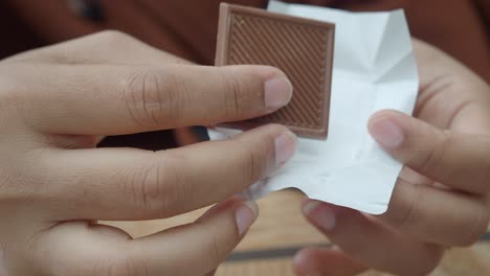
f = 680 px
gripper aperture needed for the brown chocolate piece in millimeters?
=> 38 millimeters
Quick one: depth of the brown chocolate piece in millimeters?
=> 177 millimeters
